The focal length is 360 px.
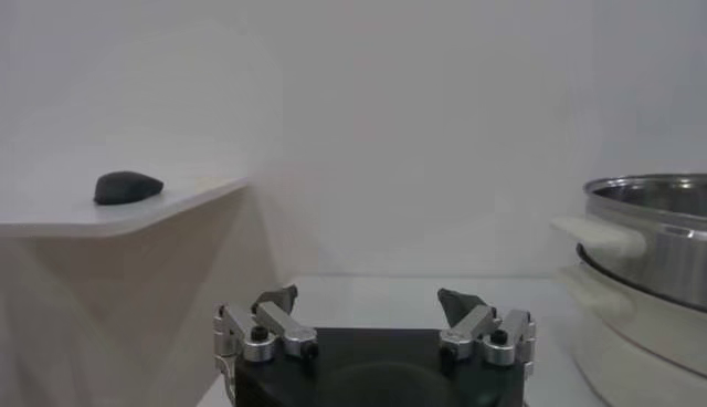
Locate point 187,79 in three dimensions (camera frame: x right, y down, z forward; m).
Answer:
(-0.311, -0.232, 0.668)

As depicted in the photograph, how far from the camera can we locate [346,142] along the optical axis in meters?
0.669

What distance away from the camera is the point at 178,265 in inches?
30.26

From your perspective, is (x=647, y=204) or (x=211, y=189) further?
(x=211, y=189)

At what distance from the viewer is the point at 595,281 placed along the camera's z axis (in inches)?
14.37

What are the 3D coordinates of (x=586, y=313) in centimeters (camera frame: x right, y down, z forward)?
(26.4, 12.4, 41.2)

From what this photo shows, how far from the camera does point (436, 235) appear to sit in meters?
0.695

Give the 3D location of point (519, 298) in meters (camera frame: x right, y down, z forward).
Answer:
(0.277, 0.156, 0.609)

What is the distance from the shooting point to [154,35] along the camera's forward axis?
0.654 metres

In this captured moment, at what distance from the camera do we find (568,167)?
64.2cm

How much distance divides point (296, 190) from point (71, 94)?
475 millimetres

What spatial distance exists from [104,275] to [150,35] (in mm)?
515

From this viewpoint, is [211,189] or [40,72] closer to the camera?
[211,189]

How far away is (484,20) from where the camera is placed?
0.597 m

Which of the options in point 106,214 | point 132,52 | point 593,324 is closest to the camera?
point 593,324

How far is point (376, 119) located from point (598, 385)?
49.1 centimetres

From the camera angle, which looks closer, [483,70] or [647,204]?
[647,204]

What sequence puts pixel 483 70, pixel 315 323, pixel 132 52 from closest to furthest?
pixel 315 323 → pixel 483 70 → pixel 132 52

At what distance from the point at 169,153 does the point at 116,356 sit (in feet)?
1.695

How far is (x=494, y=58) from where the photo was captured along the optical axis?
61.0cm

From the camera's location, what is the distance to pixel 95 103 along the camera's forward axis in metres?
0.696

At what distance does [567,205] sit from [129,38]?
0.856m

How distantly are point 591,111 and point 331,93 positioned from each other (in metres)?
0.449
